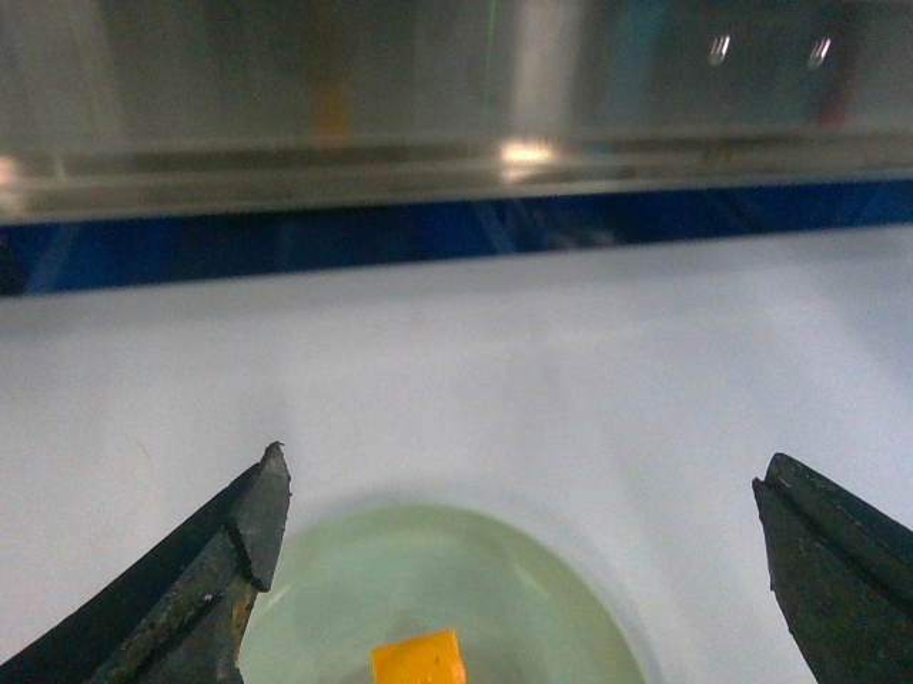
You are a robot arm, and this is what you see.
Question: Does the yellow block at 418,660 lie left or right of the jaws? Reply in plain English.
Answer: Measured against the claw, the yellow block at 418,660 lies left.

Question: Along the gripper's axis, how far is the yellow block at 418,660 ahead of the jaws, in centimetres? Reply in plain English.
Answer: Looking down the gripper's axis, the fingertips are behind the yellow block at 418,660 by 3.5 centimetres.

